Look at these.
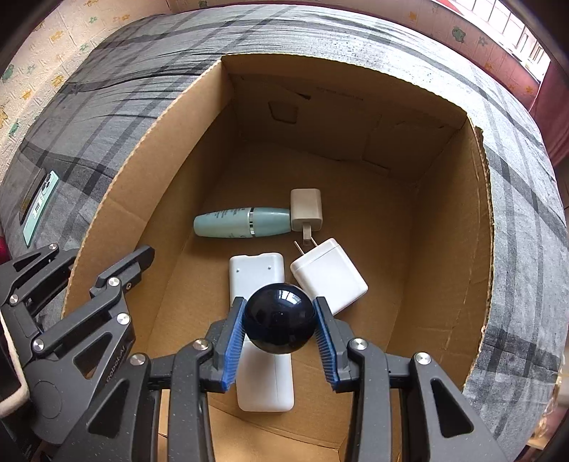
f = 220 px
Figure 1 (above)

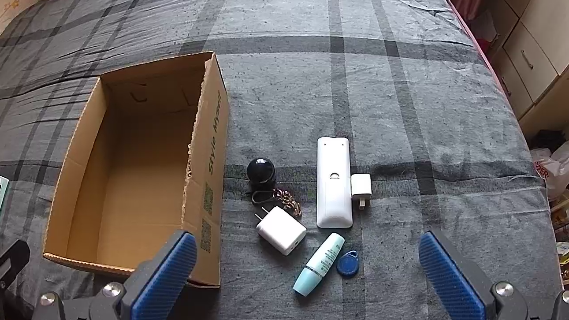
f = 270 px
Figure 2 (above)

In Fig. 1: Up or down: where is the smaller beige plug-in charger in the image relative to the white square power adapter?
Up
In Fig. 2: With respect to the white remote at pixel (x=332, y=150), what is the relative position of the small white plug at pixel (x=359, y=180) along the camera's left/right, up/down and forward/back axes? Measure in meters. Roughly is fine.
Right 0.03 m, then down 0.04 m, then back 0.03 m
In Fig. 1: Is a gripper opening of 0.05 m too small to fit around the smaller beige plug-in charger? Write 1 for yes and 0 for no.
0
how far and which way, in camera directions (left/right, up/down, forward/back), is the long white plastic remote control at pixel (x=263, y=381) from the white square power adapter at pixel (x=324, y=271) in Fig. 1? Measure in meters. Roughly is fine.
Left 0.05 m, then down 0.08 m, then back 0.01 m
